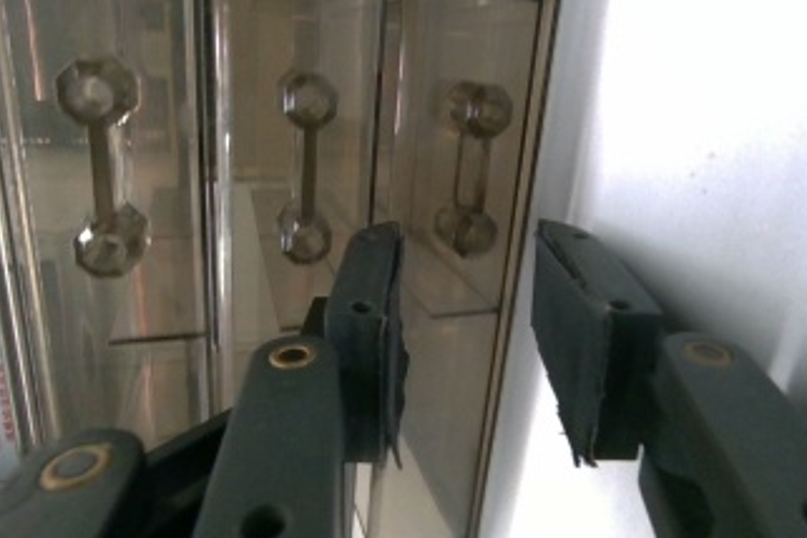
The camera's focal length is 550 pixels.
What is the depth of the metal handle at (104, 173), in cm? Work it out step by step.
Actual size ≈ 3.6 cm
Edges: (95, 57), (112, 276)
Apparent size = √((112 − 95)² + (276 − 57)²) = 220 px
Depth = focal length × actual size / apparent size = 550 × 3.6 / 220 = 9.0 cm
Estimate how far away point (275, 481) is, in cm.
4.6
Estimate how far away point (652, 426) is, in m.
0.07
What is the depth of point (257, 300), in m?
0.11
